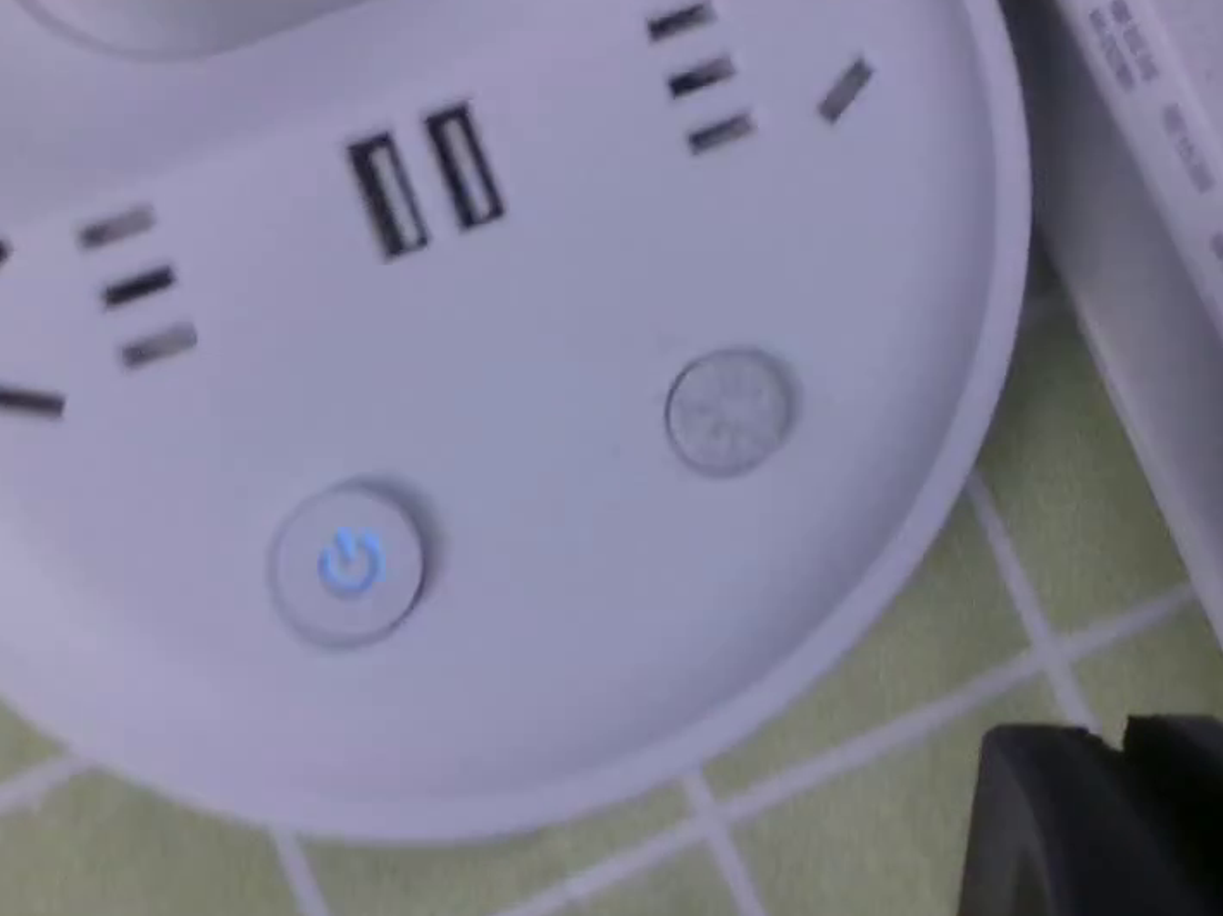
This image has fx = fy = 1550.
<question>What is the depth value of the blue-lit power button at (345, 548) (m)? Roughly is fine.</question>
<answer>Roughly 0.16 metres.</answer>
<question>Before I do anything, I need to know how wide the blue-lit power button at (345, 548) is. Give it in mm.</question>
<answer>That'd be about 16 millimetres.</answer>
